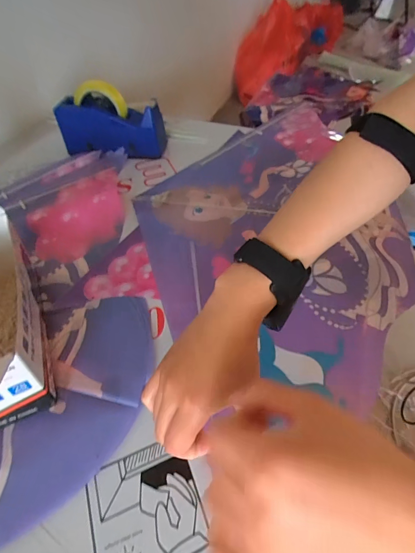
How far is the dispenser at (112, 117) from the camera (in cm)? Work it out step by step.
Edges: (54, 116), (163, 120)
Actual size: about 22.2 cm
Size in pixels = sqrt((163 - 54)^2 + (120 - 116)^2) = 109 px
Focal length: about 310 px
Distance from the camera = focal length * actual size / size in pixels = 310 * 22.2 / 109 = 63.1 cm
